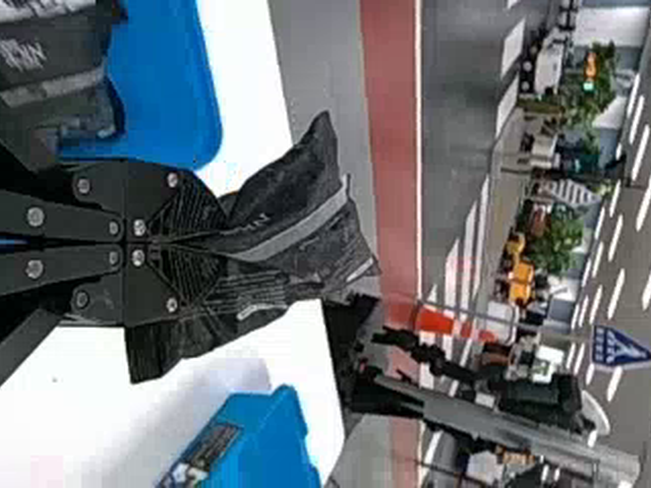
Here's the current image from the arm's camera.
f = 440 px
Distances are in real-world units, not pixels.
the point at x=588, y=428–the point at x=452, y=230 distance: 3.4 meters
nearer of the point at x=588, y=428 and the point at x=452, y=230: The point at x=588, y=428
lens-to-point at x=100, y=379 distance: 0.4 meters
